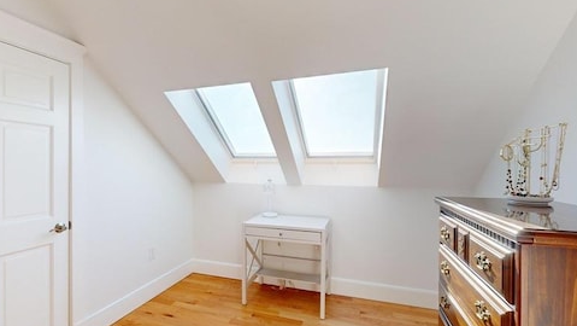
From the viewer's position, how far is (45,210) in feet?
5.36

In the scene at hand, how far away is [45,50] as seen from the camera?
1.61 m

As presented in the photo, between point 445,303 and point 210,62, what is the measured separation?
74.7 inches

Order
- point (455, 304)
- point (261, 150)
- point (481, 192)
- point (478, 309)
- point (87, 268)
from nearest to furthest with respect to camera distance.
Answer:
point (478, 309)
point (455, 304)
point (87, 268)
point (481, 192)
point (261, 150)

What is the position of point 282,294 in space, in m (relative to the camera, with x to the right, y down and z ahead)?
(-0.08, 1.31, 2.82)

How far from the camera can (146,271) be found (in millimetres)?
2509

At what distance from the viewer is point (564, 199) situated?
150 cm

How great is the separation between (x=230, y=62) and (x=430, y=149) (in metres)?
1.63

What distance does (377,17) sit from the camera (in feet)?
5.08

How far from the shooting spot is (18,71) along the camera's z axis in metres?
1.49

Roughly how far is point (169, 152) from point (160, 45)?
1261mm

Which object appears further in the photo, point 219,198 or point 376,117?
point 219,198

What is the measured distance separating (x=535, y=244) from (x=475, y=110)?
1398mm

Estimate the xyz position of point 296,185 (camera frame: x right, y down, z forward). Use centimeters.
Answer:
(6, 24, 298)

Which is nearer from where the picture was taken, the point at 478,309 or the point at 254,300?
the point at 478,309

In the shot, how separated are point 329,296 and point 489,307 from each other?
2066mm

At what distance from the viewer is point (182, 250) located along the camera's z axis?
307 centimetres

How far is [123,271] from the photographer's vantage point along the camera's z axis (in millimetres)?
2244

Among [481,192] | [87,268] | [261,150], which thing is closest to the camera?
[87,268]

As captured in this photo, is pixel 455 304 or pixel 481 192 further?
pixel 481 192

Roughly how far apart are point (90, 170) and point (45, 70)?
713 millimetres

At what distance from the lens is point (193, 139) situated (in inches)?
102

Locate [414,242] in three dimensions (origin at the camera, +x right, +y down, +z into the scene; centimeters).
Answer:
(112, 72, 272)
